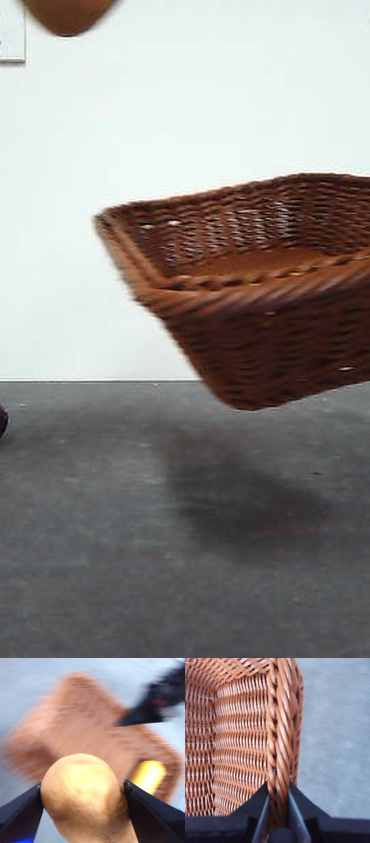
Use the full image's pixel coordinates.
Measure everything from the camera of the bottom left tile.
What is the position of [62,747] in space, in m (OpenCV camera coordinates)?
(-0.068, -0.007, 0.392)

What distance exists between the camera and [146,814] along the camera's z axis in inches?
3.98

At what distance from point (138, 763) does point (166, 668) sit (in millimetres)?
510

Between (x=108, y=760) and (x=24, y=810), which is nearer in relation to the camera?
(x=24, y=810)

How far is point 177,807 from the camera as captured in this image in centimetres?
46.5

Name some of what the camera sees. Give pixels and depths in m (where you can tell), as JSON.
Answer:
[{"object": "blurred wicker basket", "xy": [74, 731], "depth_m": 0.403}, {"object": "yellow corn cob", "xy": [148, 775]}, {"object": "brown-orange potato", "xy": [82, 808], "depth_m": 0.099}]

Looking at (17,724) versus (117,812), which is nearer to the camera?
(117,812)

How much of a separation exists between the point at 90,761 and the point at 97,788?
0.067 feet

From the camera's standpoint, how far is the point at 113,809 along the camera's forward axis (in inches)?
4.18

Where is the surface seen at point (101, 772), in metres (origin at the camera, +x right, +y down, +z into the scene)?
(0.005, 0.014, 0.108)

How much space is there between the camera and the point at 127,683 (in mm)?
645

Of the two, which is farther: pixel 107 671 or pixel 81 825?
pixel 107 671

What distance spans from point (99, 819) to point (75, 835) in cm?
2.0

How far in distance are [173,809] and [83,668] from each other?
0.65 metres

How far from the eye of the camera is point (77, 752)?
1.271ft

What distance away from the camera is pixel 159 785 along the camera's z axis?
41.8cm

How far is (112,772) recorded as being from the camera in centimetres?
11.8

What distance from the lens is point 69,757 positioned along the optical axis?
0.12m
